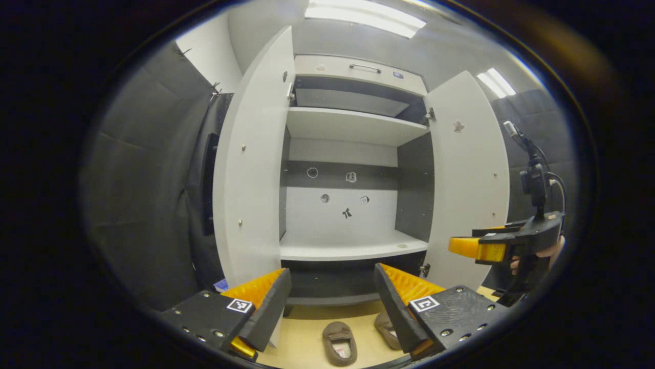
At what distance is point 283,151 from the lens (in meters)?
0.51

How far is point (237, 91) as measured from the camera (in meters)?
0.14

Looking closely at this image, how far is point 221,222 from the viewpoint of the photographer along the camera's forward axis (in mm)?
137

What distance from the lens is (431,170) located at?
47.3 cm

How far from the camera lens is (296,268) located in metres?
0.61

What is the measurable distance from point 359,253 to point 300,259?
156mm

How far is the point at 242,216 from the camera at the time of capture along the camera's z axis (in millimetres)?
182

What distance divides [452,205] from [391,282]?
40.3 cm

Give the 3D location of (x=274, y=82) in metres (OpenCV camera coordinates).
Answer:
(-0.107, -0.231, 0.248)

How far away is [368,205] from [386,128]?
1.186 feet

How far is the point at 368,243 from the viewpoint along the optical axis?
1.612 ft

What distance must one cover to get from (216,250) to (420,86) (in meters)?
1.46

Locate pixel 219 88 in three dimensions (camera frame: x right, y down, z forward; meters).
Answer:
(-0.914, -0.935, 0.900)

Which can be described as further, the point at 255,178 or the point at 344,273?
the point at 344,273

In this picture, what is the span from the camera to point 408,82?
19.20 inches

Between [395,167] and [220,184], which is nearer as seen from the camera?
[220,184]

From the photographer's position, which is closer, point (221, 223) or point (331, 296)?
point (221, 223)

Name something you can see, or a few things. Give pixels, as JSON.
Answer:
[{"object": "thin cable", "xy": [563, 189]}]
